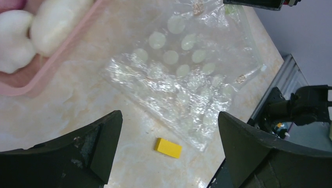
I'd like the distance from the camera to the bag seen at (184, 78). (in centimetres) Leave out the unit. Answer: 38.5
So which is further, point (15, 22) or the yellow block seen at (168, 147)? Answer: yellow block seen at (168, 147)
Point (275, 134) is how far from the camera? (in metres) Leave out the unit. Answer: 0.510
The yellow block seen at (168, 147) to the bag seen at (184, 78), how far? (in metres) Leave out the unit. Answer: 0.156
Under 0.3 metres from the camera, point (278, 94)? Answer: nope
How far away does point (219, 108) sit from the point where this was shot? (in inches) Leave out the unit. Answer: 16.6
